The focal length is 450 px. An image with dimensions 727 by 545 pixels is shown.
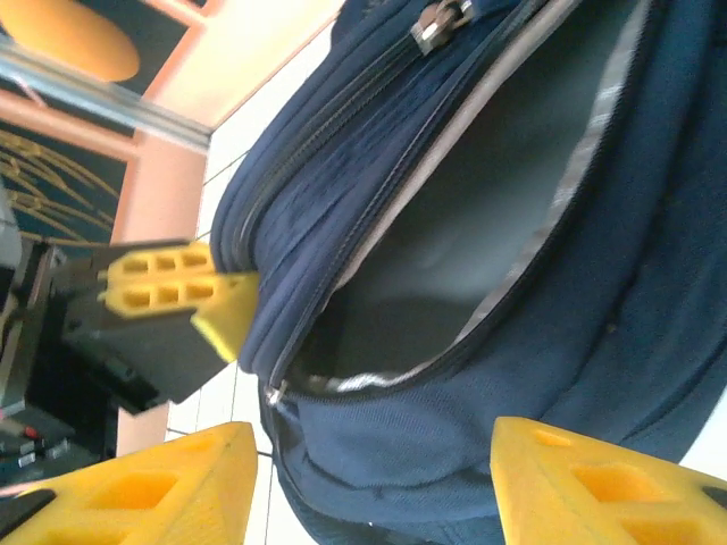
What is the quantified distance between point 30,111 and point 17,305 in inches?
27.35

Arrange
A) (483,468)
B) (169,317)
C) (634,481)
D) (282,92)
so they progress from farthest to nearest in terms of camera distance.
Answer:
(282,92)
(169,317)
(483,468)
(634,481)

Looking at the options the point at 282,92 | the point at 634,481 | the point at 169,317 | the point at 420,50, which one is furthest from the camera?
the point at 282,92

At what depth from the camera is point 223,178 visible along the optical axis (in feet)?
2.312

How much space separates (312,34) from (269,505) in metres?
0.554

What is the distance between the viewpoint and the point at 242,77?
0.695m

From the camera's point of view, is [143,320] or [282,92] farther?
[282,92]

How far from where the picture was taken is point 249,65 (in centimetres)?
66.9

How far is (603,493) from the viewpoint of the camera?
0.071m

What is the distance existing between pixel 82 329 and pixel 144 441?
0.623 metres

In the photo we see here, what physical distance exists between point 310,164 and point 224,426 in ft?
0.241

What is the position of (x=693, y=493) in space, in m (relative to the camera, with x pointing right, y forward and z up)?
(0.045, 0.061, -0.029)

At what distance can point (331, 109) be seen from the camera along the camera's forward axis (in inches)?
4.70

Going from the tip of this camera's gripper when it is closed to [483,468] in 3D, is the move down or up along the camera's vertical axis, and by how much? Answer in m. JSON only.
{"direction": "down", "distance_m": 0.027}

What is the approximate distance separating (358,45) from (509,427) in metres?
0.100

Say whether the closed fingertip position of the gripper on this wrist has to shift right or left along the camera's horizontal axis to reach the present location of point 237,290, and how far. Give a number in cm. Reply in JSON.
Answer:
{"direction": "left", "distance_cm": 5.4}

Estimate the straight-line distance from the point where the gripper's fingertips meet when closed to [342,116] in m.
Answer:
0.082

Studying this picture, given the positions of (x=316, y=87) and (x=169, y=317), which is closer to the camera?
(x=316, y=87)

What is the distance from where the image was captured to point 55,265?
198 mm

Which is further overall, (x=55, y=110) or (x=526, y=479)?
(x=55, y=110)

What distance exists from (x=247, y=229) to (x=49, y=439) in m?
0.105

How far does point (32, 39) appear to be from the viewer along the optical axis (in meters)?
0.646

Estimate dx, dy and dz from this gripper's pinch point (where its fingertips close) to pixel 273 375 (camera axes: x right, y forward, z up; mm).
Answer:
(-32, 55, 2)

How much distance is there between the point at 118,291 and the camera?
0.591 feet

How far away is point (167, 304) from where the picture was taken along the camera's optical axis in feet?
0.587

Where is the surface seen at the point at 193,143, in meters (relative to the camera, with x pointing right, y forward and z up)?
(-0.319, 0.840, 0.251)

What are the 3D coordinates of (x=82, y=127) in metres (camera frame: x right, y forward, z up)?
(-0.463, 0.732, 0.246)
